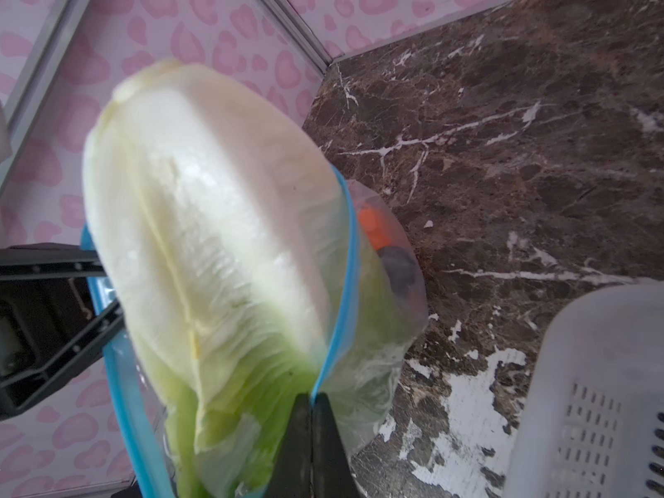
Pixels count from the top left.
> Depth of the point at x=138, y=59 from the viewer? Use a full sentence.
The estimated depth of the point at x=138, y=59 from the camera is 454 millimeters.
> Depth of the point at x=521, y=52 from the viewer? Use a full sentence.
The estimated depth of the point at x=521, y=52 from the camera is 340 millimeters.
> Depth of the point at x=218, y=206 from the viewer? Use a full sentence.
The estimated depth of the point at x=218, y=206 from the camera is 70 millimeters.
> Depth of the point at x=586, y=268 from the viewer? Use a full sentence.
The estimated depth of the point at x=586, y=268 from the camera is 242 millimeters.
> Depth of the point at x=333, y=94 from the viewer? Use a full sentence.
The estimated depth of the point at x=333, y=94 from the camera is 574 millimeters.
